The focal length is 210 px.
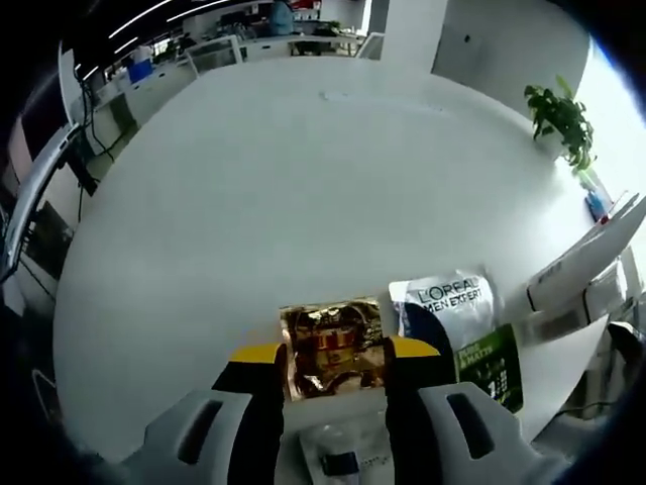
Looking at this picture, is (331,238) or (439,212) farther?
(439,212)

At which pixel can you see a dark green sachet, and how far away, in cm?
(466, 327), 13.2 cm

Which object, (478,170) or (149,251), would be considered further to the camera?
(478,170)

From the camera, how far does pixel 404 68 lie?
0.641 meters

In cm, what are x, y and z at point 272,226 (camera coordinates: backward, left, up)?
(-17.8, 4.7, 1.3)

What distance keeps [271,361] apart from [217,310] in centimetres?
7.9

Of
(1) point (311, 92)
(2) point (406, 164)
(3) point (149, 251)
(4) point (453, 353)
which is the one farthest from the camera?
(1) point (311, 92)

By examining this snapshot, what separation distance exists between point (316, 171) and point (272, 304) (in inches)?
5.61

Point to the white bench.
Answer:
[253,193]

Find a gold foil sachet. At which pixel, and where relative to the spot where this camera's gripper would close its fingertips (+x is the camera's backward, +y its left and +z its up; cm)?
(333, 347), offset (1.2, -0.6, -1.0)

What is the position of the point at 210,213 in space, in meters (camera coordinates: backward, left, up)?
(-0.183, 0.113, 0.027)

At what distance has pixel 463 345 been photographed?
12.5cm

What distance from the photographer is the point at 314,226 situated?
17.9 centimetres

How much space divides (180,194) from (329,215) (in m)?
0.173

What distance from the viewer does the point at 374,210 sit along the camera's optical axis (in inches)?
7.55

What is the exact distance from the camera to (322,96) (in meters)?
0.342

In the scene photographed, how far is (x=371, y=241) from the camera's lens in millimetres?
174

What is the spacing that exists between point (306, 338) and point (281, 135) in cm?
24.8

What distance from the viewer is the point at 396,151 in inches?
9.77

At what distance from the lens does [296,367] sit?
0.108m
